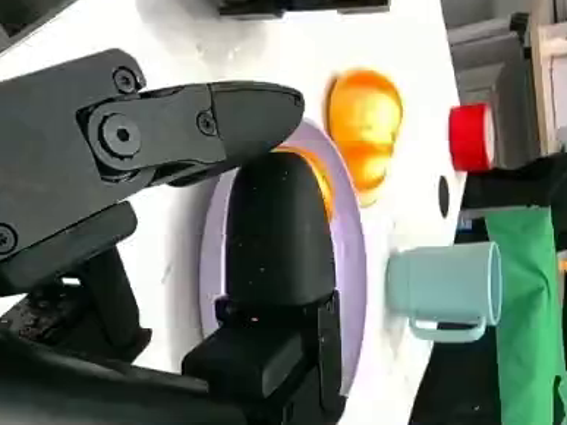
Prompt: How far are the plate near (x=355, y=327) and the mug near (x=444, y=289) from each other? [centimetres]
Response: approx. 15.4 cm

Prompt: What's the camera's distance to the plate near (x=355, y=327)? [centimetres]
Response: approx. 40.7 cm

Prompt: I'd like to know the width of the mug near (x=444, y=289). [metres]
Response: approx. 0.111 m

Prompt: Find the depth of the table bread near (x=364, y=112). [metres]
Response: approx. 0.422 m

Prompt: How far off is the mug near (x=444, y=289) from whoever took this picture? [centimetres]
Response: approx. 52.1 cm

